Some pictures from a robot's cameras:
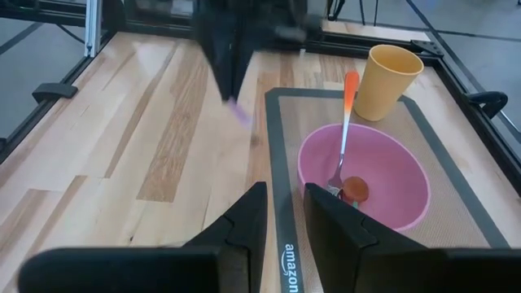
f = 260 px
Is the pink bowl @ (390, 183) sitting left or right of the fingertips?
Confirmed: right.
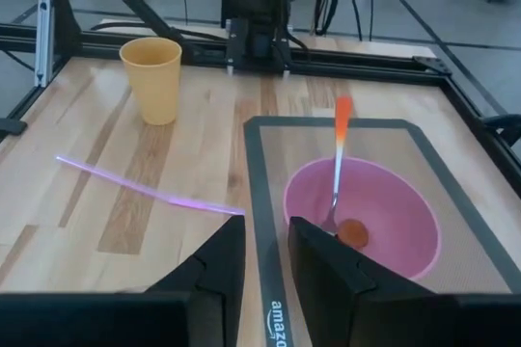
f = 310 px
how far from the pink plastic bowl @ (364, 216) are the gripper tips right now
That's about 11.5 inches.
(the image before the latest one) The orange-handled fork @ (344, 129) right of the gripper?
Yes
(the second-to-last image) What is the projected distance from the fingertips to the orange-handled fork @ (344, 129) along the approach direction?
9.0 inches forward.
